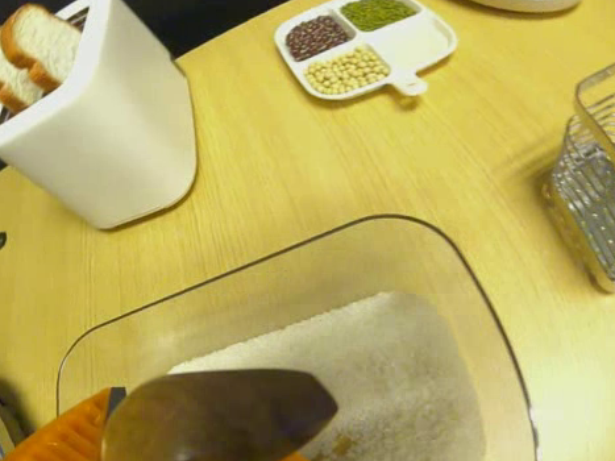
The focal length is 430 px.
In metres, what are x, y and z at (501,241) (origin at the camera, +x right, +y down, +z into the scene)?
(0.142, 0.010, 0.278)

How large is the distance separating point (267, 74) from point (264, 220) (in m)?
0.199

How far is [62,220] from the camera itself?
1.378 ft

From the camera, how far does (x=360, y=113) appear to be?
14.40 inches

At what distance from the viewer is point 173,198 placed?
0.354m

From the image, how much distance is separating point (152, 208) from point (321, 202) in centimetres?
15.2

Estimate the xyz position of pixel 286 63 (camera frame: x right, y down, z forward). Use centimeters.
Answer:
(-1.1, -20.2, 42.7)

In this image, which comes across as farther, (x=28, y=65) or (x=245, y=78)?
(x=245, y=78)

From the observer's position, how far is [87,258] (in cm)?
38.5

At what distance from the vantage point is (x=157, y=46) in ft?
1.283

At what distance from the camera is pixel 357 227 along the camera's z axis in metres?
0.318

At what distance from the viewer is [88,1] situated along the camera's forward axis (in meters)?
0.316

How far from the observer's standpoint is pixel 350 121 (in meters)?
0.364

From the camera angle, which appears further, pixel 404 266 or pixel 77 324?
pixel 77 324

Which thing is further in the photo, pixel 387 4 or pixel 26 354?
pixel 387 4

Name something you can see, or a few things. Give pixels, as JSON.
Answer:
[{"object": "rice tray", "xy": [353, 383]}, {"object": "wooden spoon", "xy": [215, 430]}]

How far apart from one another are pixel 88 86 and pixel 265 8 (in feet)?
1.490

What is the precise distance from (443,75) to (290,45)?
0.175 meters
